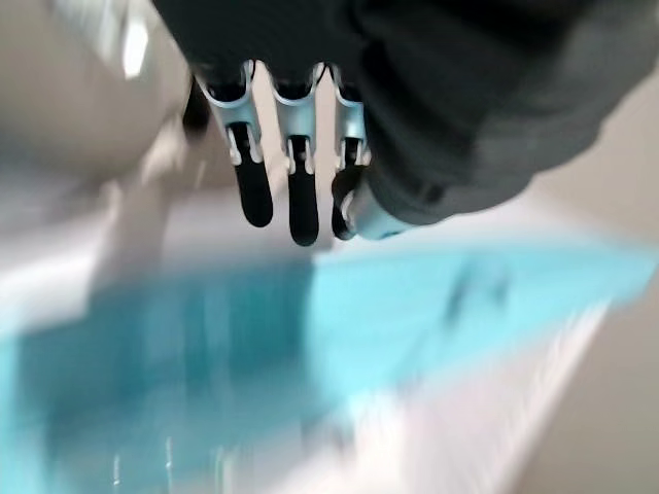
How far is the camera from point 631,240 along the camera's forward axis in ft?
1.327
